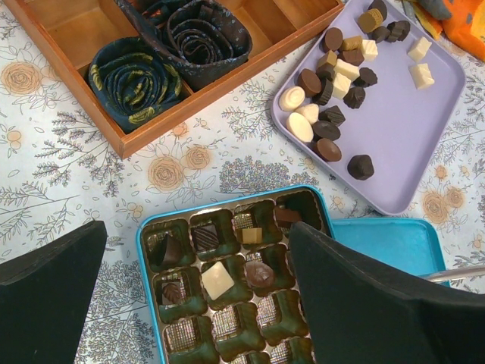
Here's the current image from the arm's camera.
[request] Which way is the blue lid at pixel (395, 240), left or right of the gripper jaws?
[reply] right
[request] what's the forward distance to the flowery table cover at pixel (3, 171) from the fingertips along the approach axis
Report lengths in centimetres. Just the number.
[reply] 13
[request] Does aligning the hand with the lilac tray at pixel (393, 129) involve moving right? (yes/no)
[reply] Yes
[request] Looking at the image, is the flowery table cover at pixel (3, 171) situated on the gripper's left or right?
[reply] left
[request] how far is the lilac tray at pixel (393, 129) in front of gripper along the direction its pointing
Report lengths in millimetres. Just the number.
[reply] 265
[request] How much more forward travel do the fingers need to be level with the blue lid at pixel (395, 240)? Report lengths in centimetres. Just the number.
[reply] 12
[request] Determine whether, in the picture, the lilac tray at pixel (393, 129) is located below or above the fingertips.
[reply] Above
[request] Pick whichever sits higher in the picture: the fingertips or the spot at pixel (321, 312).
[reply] The fingertips
